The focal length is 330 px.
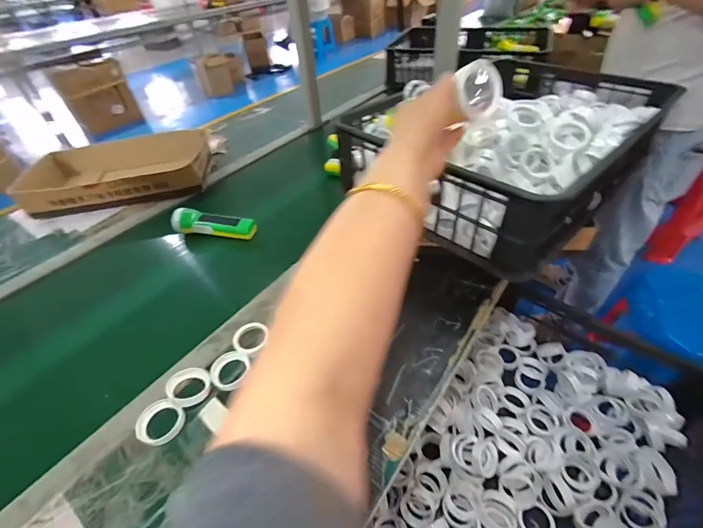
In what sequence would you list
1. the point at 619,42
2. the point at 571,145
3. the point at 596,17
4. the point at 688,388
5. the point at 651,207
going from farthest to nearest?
the point at 596,17 > the point at 651,207 > the point at 619,42 > the point at 688,388 > the point at 571,145

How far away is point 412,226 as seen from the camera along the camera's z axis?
0.792 feet

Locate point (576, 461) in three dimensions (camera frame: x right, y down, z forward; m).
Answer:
(0.383, 0.336, 0.570)

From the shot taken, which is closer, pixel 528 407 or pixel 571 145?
pixel 571 145

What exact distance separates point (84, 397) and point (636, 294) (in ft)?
4.283

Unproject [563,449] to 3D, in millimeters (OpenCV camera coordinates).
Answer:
(369, 322, 584)

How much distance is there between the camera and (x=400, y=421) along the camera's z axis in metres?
0.429

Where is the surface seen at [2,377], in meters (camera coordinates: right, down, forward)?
(-0.589, 0.191, 0.575)

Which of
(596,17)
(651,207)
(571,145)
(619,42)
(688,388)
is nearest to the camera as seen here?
(571,145)

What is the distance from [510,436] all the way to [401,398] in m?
0.296

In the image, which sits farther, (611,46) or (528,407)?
(611,46)

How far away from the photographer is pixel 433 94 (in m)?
0.287

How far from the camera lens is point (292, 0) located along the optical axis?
0.875 metres

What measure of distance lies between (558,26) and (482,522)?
93.54 inches

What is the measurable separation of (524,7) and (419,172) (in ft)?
8.318

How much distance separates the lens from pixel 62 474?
406 millimetres

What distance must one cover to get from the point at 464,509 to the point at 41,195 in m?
1.054

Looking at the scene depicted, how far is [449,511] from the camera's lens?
21.08 inches

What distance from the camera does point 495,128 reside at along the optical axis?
21.63 inches

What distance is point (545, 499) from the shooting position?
549 mm

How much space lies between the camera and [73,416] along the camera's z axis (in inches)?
23.86

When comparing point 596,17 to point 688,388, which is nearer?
point 688,388

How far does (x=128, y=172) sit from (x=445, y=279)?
91.6 cm
